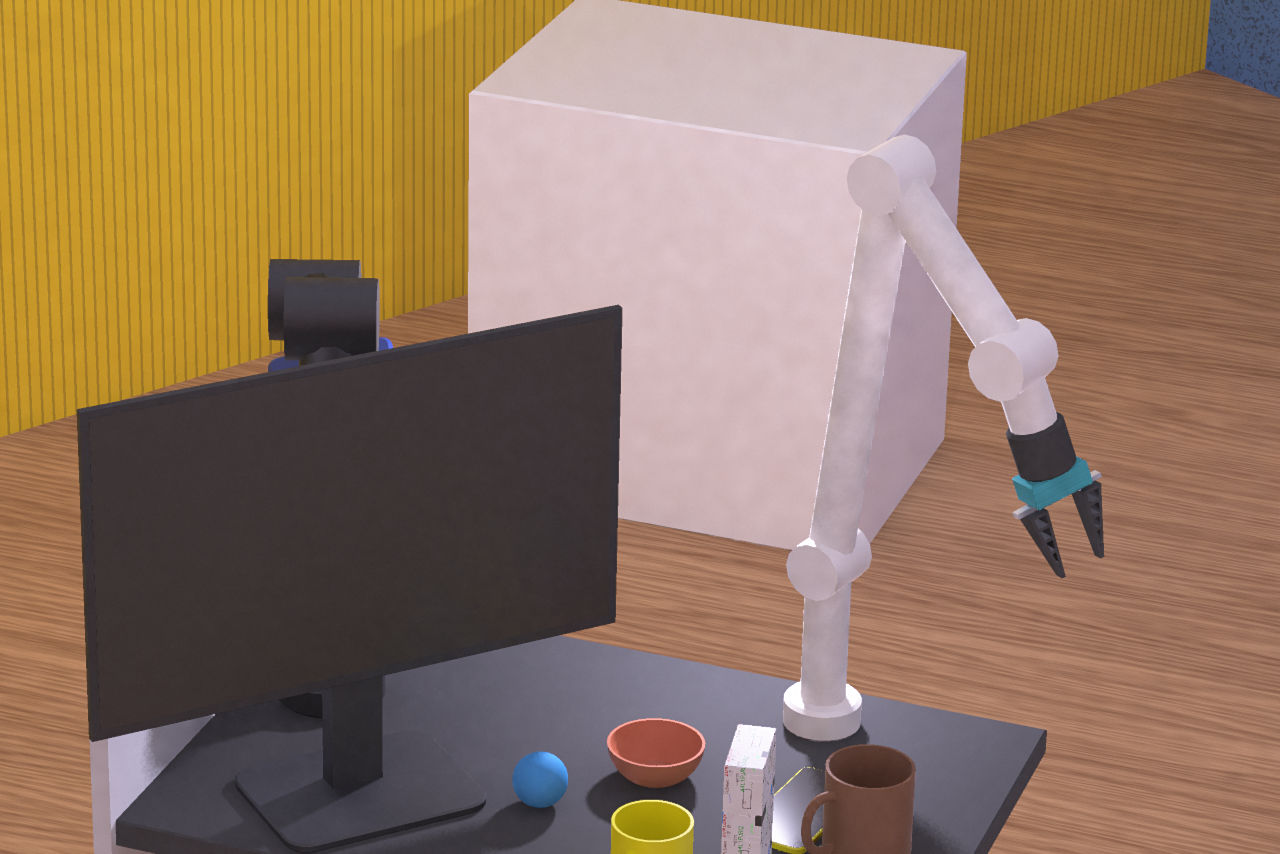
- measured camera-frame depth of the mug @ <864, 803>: 420 cm
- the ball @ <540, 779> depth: 432 cm
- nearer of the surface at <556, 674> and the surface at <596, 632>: The surface at <556, 674>
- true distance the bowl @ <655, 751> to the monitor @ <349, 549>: 42 cm
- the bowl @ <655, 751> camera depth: 444 cm
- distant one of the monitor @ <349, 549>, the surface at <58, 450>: The surface at <58, 450>
